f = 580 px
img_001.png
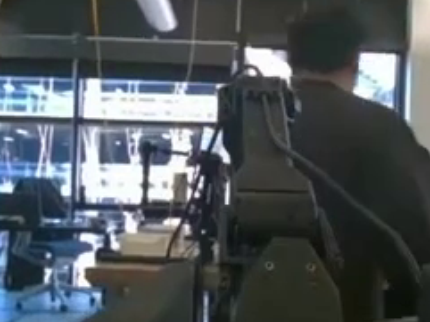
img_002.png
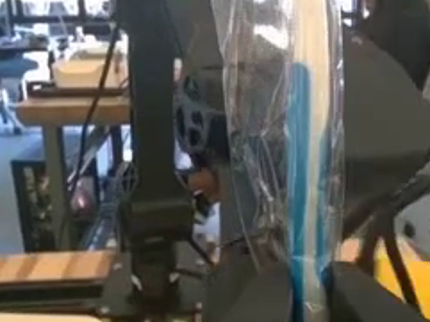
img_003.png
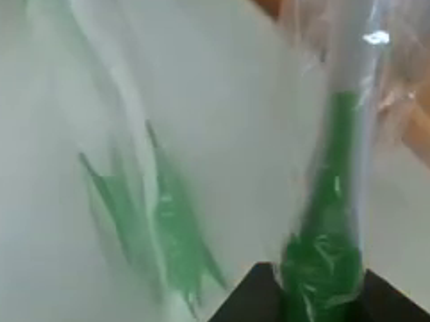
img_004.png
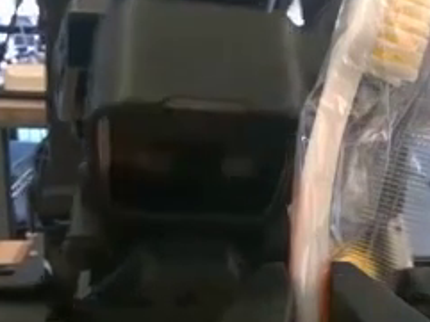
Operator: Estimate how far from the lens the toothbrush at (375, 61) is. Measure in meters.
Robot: 0.11 m
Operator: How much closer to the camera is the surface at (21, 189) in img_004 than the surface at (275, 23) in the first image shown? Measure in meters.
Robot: 2.60 m
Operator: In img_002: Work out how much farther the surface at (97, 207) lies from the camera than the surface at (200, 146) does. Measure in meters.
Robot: 2.21 m
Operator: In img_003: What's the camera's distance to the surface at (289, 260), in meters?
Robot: 0.09 m
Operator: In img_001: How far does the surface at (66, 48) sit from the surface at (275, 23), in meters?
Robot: 1.69 m
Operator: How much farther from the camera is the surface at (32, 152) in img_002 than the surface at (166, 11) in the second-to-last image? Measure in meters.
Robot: 2.47 m
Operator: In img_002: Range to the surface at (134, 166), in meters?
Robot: 0.61 m
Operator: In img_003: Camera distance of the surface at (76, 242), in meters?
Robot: 0.21 m
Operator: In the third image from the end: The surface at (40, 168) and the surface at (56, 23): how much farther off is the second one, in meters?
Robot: 1.89 m
